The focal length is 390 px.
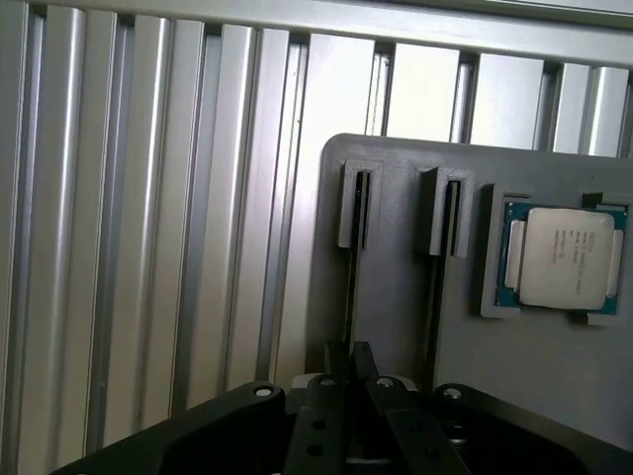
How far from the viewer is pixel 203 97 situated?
18.0 cm

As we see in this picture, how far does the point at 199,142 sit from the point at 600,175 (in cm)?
18.5

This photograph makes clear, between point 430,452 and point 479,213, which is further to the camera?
point 479,213

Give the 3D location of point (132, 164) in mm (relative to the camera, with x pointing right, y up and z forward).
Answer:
(-85, 36, 179)

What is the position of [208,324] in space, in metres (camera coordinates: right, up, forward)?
(-0.050, -0.038, 0.182)

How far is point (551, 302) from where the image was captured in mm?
163

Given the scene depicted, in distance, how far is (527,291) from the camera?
0.163 m

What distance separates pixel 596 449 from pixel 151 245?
0.173 m

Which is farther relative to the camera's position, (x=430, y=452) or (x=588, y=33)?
(x=588, y=33)

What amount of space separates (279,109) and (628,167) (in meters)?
0.162

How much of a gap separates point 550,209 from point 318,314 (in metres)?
0.109

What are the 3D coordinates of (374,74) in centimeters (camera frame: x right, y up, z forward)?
(2.7, 7.8, 18.1)

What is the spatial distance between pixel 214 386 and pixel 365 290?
0.084 meters

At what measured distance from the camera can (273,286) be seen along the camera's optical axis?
18.3 centimetres

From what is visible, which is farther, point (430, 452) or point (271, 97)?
point (271, 97)

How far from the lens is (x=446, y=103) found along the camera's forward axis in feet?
0.592

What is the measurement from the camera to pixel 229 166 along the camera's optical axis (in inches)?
7.08

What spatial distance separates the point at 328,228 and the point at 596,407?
0.150 m

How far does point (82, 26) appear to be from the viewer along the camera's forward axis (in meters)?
0.177

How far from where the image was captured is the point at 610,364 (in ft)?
0.584

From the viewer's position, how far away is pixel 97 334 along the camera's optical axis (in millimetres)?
182
